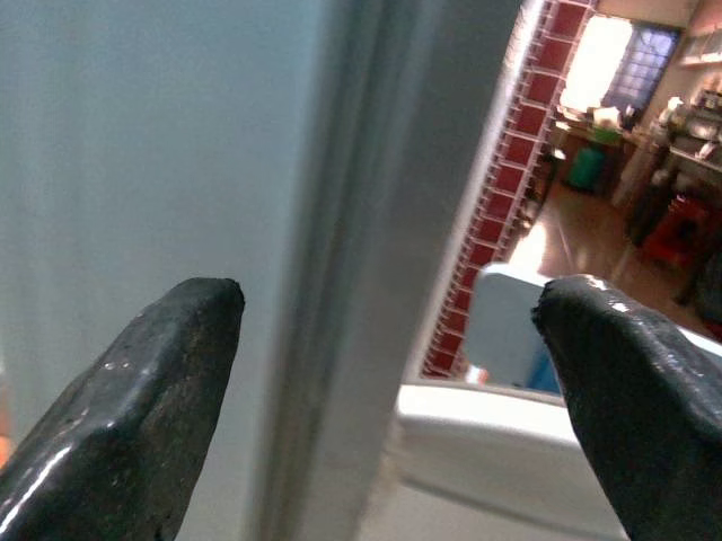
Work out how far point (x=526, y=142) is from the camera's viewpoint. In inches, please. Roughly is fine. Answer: 29 in
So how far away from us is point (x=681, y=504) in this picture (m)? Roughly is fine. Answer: 0.06 m
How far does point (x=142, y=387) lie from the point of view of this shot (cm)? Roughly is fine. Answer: 6 cm
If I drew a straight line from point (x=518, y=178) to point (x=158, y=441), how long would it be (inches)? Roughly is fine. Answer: 31 in
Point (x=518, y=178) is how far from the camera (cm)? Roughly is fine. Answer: 77 cm
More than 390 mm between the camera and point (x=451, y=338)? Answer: Yes
